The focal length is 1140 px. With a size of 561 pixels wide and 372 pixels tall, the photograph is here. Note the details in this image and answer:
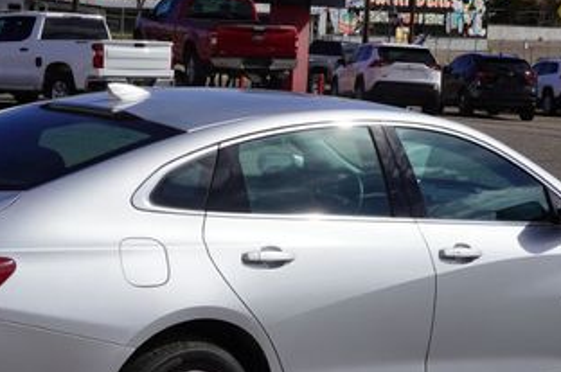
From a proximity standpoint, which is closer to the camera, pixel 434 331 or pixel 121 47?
pixel 434 331

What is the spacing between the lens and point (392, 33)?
6950cm

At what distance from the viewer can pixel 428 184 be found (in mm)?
4923

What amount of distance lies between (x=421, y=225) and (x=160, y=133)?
3.83 feet

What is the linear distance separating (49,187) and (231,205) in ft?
2.25

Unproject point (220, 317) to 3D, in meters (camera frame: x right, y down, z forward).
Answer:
(-0.21, 0.46, 4.00)

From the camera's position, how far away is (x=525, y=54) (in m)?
80.0

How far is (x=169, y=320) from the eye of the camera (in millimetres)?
3866

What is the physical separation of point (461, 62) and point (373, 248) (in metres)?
25.3

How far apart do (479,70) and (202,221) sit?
970 inches

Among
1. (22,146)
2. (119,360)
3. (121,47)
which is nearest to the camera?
(119,360)

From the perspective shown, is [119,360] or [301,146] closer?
[119,360]

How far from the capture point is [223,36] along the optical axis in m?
21.8

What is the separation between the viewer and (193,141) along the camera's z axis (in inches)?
170

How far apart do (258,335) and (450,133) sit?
1.49 metres

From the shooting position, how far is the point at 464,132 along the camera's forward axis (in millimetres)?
5153

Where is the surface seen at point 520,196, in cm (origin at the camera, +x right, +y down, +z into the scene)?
(109, 5, 527)

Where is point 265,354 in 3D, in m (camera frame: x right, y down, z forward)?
(-0.06, 0.62, 4.17)

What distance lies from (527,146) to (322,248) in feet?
53.8

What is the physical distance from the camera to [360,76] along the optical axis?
88.0ft

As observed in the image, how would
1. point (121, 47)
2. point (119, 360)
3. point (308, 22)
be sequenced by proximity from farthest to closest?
point (308, 22) > point (121, 47) > point (119, 360)

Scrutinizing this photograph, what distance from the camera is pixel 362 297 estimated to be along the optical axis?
444 cm

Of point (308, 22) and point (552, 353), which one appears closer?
point (552, 353)
